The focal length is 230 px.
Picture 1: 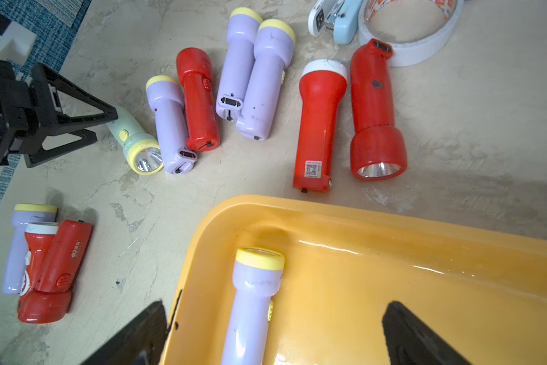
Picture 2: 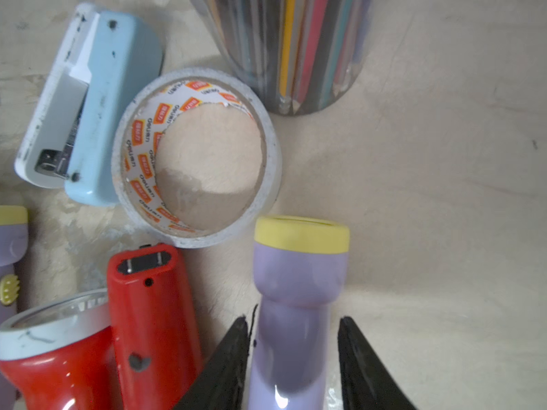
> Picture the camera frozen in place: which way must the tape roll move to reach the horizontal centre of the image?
right
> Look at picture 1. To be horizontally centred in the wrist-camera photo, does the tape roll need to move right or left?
left
